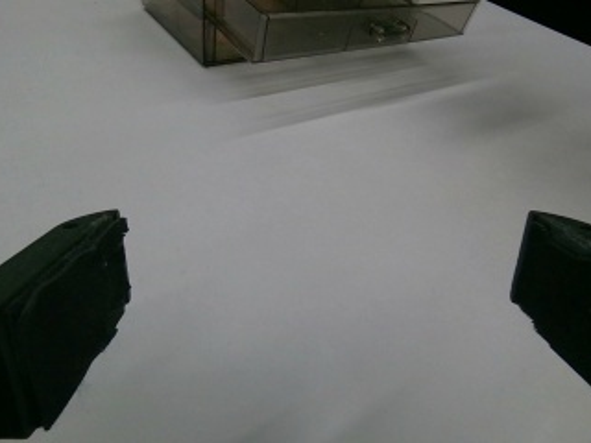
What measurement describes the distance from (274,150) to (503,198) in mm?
149

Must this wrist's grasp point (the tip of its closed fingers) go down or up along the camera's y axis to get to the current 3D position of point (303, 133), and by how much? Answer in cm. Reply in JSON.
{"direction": "up", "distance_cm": 6.1}

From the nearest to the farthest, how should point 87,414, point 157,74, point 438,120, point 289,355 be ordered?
point 87,414, point 289,355, point 157,74, point 438,120

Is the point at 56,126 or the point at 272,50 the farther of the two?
the point at 272,50

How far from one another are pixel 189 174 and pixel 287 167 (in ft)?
0.188

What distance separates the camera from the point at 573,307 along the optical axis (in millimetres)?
77

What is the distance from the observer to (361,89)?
331 millimetres

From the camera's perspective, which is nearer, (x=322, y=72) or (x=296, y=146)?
(x=296, y=146)

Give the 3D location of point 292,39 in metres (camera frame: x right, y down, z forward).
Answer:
(-0.002, -0.119, 0.262)

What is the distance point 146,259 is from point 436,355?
0.432 feet

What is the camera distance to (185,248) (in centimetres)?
18.6

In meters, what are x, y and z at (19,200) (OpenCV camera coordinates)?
(-0.131, -0.010, 0.189)

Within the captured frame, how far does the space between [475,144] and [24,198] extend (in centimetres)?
28.9

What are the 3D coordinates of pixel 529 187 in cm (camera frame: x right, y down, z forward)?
(15.8, -2.3, 27.0)

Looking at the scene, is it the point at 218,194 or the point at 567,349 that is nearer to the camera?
the point at 567,349

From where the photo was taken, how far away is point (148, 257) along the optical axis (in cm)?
17.8

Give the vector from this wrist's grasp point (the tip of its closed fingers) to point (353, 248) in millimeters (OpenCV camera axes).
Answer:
(20, 11, 92)

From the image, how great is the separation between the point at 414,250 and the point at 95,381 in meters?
0.155

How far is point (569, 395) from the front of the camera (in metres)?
0.165

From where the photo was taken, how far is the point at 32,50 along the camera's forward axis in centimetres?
29.0

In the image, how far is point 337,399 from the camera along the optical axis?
148mm

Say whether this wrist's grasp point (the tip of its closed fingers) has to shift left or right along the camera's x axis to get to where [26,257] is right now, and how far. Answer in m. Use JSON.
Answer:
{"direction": "left", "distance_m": 0.056}

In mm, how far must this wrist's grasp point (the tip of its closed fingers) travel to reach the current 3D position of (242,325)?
72

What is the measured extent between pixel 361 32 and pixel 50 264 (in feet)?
0.924

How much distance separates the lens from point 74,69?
0.280 meters

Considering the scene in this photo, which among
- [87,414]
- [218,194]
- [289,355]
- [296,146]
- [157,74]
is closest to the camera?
[87,414]

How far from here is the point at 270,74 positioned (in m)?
0.323
